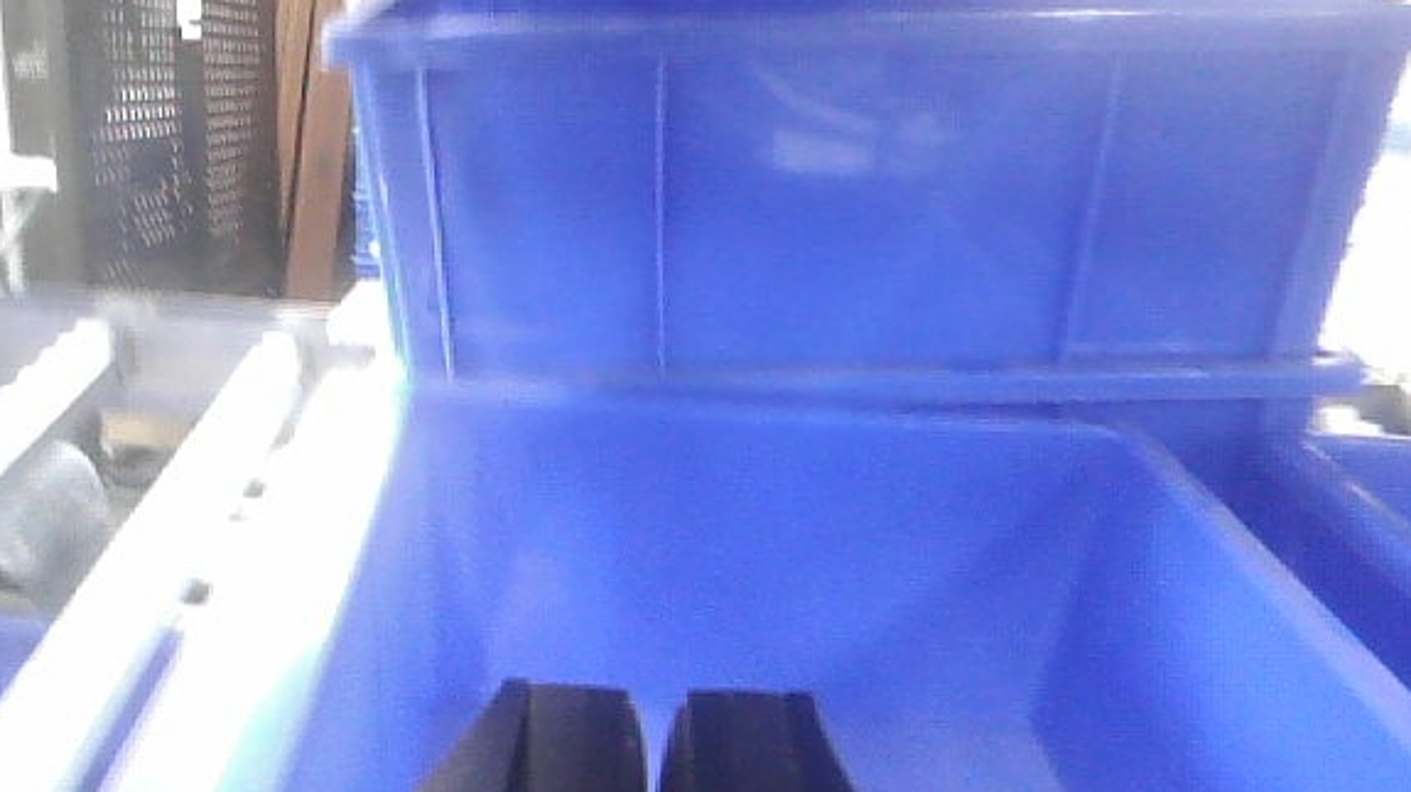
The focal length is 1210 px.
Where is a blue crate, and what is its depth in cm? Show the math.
Position in the image: (680, 167)
Endpoints: (371, 171), (1365, 171)
Size in the image = 1365 - 371 = 994 px
True size ≈ 43.7 cm
Depth = focal length · true size / size in the image = 1210 · 43.7 / 994 = 53.2 cm
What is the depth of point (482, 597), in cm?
58.4
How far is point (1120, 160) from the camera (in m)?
0.536
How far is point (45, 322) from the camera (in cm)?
100.1
